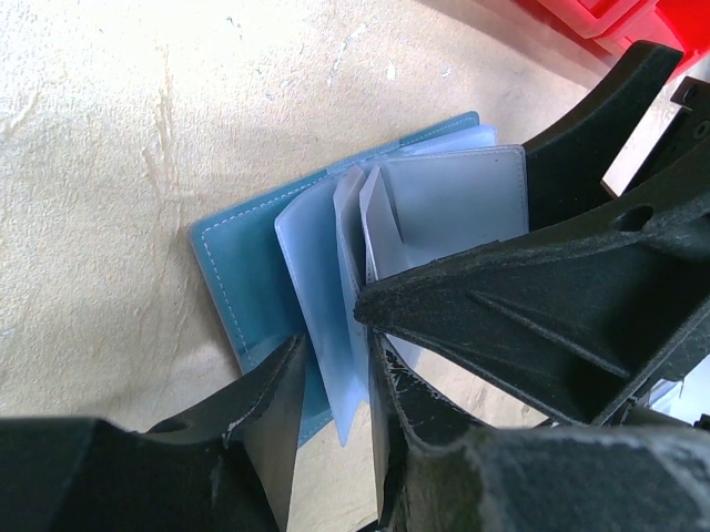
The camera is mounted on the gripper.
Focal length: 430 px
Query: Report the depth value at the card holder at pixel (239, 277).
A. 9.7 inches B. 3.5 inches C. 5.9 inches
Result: C. 5.9 inches
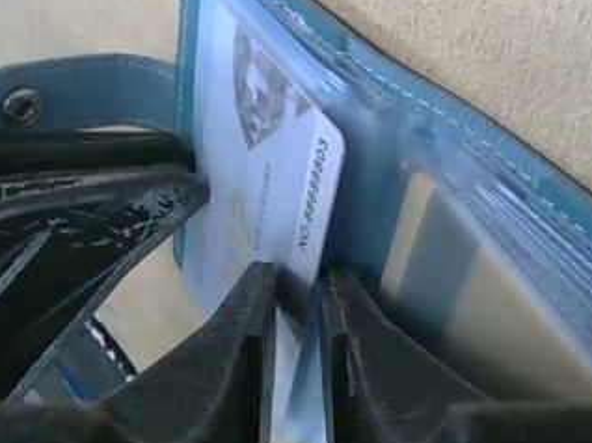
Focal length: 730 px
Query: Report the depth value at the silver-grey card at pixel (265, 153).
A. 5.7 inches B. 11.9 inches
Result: A. 5.7 inches
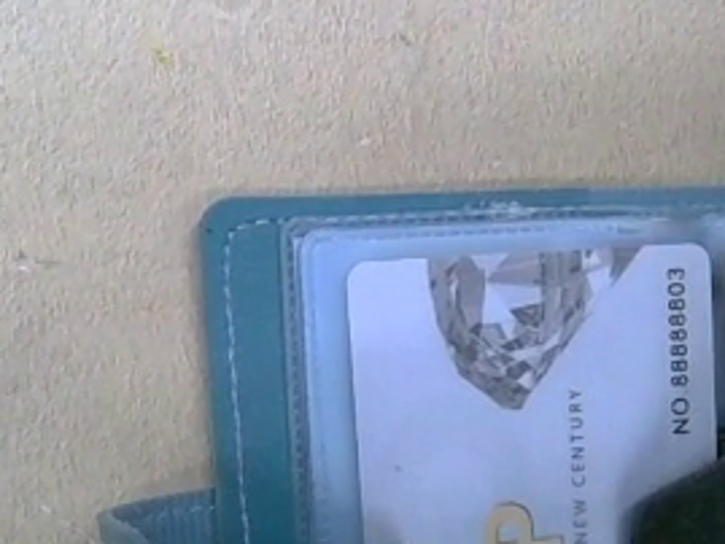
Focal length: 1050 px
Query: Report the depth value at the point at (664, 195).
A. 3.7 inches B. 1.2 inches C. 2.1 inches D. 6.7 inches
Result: D. 6.7 inches
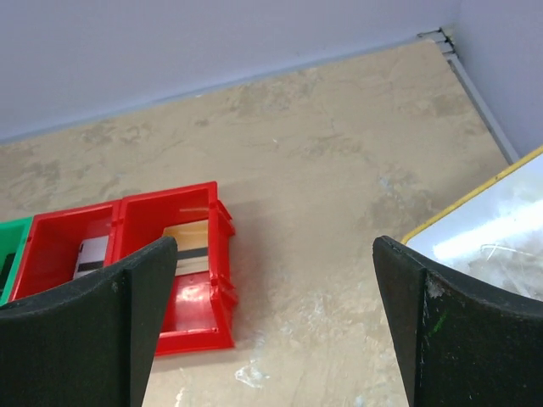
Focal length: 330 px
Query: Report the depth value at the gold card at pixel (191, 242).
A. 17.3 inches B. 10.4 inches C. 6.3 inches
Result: A. 17.3 inches
